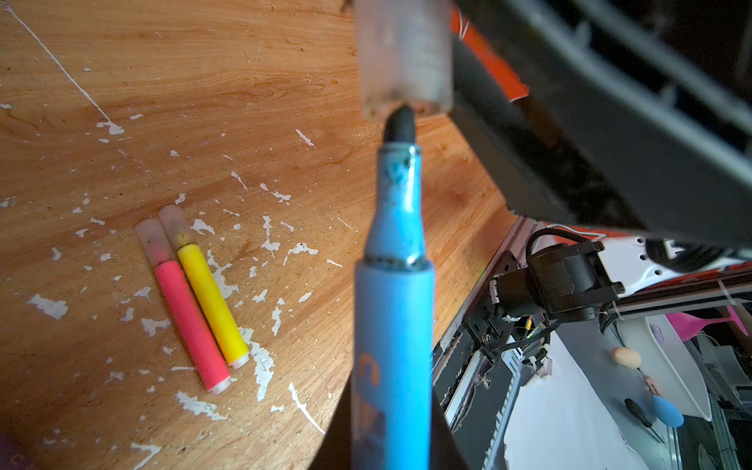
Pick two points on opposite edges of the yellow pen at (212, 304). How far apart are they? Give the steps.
Actual size ≈ 13.4 cm
Edges: (166, 206), (242, 365)
Size in pixels = √((242 − 166)² + (365 − 206)²) = 176 px
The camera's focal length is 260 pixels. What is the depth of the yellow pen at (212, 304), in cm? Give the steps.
Depth = focal length × actual size ÷ size in pixels = 260 × 13.4 ÷ 176 = 19.8 cm
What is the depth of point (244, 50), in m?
0.339
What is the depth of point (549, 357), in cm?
43.3
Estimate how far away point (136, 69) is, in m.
0.256
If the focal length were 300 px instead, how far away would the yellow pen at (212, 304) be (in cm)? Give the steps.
Depth = focal length × actual size ÷ size in pixels = 300 × 13.4 ÷ 176 = 22.8 cm
